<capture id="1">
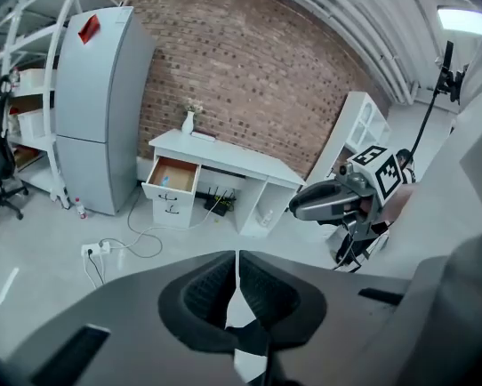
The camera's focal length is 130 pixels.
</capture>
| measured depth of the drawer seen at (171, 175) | 1.0 meters. |
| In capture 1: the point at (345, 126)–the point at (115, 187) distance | 2.7 meters. |
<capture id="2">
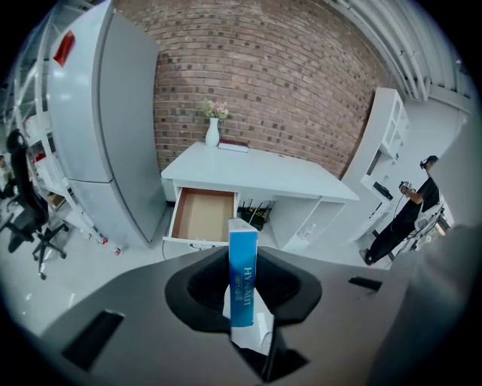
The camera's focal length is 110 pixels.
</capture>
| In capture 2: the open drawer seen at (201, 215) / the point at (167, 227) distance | 0.8 meters. |
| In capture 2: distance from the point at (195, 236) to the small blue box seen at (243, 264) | 0.6 meters. |
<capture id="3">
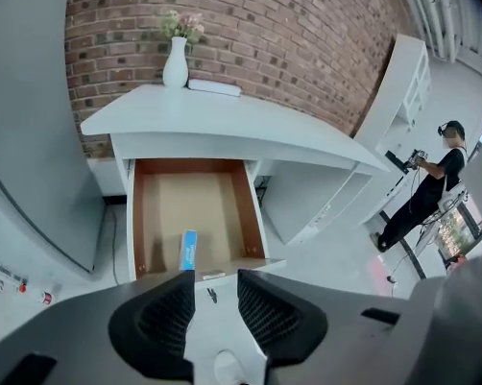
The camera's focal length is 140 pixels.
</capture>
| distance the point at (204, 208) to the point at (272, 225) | 0.9 meters. |
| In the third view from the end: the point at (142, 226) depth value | 1.1 meters. |
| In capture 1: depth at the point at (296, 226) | 2.0 meters. |
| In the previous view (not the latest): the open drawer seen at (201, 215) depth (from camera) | 0.6 meters. |
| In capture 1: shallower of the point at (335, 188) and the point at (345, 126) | The point at (335, 188). |
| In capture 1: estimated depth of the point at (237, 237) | 1.5 meters. |
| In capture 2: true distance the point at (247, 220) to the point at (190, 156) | 1.0 meters. |
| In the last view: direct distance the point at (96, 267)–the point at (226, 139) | 1.0 meters. |
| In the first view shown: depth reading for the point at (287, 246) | 1.6 meters. |
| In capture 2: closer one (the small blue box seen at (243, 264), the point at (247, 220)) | The small blue box seen at (243, 264). |
